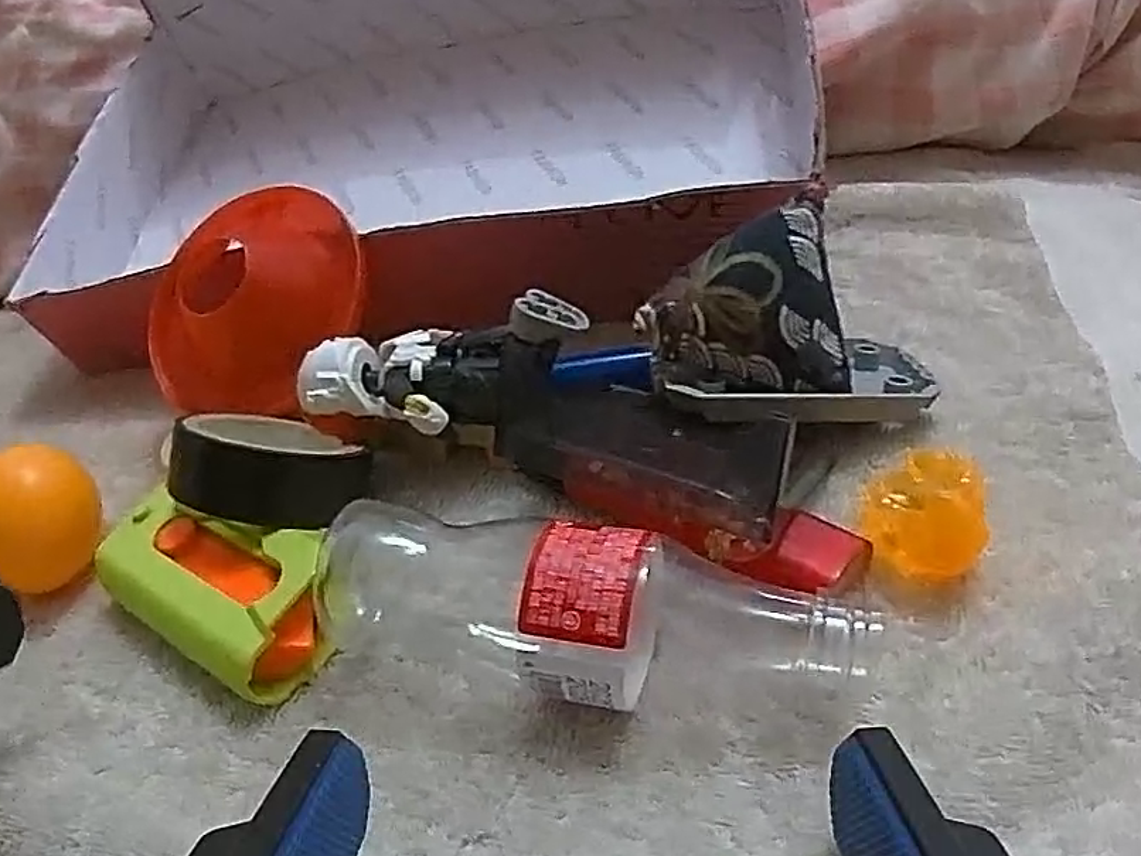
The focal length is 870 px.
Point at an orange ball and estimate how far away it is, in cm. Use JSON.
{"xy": [33, 517], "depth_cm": 18.4}
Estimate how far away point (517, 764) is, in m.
0.149
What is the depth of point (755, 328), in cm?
18.5
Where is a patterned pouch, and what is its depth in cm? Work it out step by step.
Position in the image: (766, 319)
Endpoints: (649, 336), (833, 291)
Size in pixels = sqrt((833 - 649)^2 + (336 - 291)^2) = 189 px
Physical size ≈ 4.3 cm
Depth = focal length * physical size / size in pixels = 870 * 4.3 / 189 = 19.8 cm
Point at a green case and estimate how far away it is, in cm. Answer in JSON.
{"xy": [207, 587], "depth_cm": 17.0}
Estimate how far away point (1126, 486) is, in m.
0.173
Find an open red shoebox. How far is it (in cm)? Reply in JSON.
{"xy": [448, 262], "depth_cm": 23.1}
